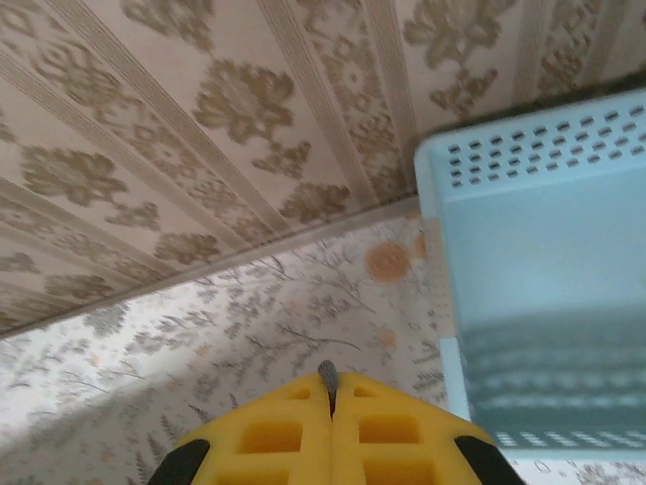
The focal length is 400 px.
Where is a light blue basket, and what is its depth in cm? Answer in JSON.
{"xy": [537, 196], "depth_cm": 32.8}
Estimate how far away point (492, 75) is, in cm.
27.3
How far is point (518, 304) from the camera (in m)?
0.303
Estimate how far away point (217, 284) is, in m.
0.400
